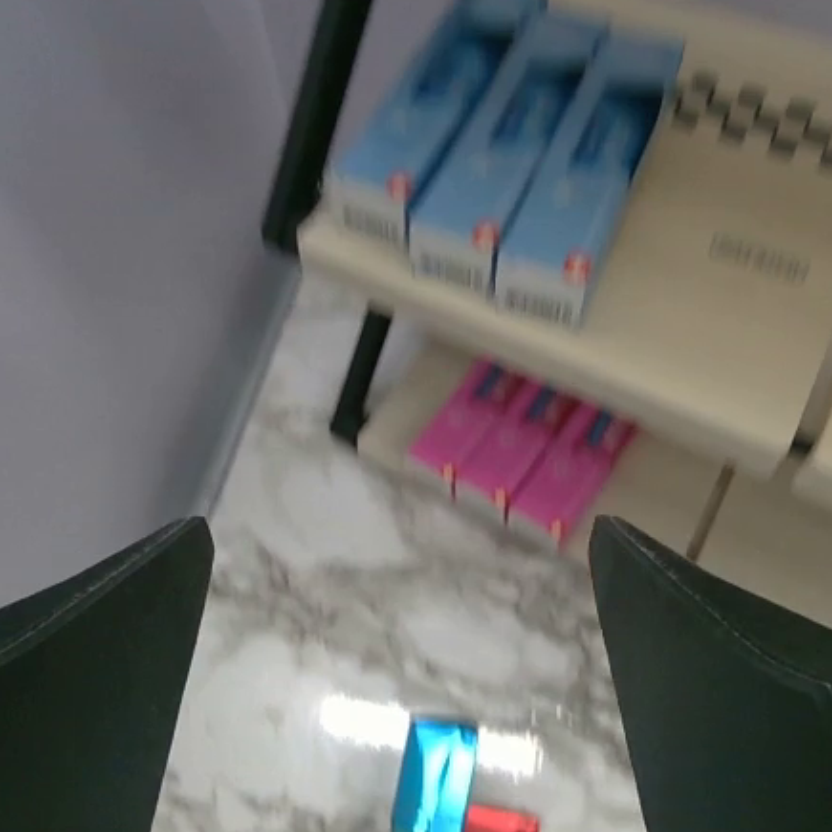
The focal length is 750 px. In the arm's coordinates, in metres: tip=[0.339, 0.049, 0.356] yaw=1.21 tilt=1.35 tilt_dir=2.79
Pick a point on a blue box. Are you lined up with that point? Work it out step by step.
Blue box: at (561, 238)
Going straight down, the gripper lands at: (432, 722)
Gap right in the image ≈ 0.058 m
Gap up in the image ≈ 0.154 m
Image right, in the arm's axes = (cos(yaw), sin(yaw)) = (cos(1.21), sin(1.21)) = (0.353, 0.936)
Image up, in the arm's axes = (-sin(yaw), cos(yaw)) = (-0.936, 0.353)
Move = gap right * image right + gap up * image up = 0.058 * (0.353, 0.936) + 0.154 * (-0.936, 0.353) = (-0.124, 0.109) m
Target = tip + move = (0.339, 0.049) + (-0.124, 0.109) = (0.215, 0.158) m
Distance to move = sqrt((-0.124)^2 + 0.109^2) = 0.165 m
Lined up (within 0.02 m)? 0.165 >= 0.02, so no
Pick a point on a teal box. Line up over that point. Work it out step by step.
Teal box: at (463, 215)
Going straight down, the gripper lands at: (432, 722)
Gap right in the image ≈ 0.020 m
Gap up in the image ≈ 0.169 m
Image right, in the arm's axes = (cos(yaw), sin(yaw)) = (cos(1.21), sin(1.21)) = (0.353, 0.936)
Image up, in the arm's axes = (-sin(yaw), cos(yaw)) = (-0.936, 0.353)
Move = gap right * image right + gap up * image up = 0.020 * (0.353, 0.936) + 0.169 * (-0.936, 0.353) = (-0.151, 0.078) m
Target = tip + move = (0.339, 0.049) + (-0.151, 0.078) = (0.188, 0.127) m
Distance to move = sqrt((-0.151)^2 + 0.078^2) = 0.170 m
Lined up already (within 0.02 m)? 0.170 >= 0.02, so no
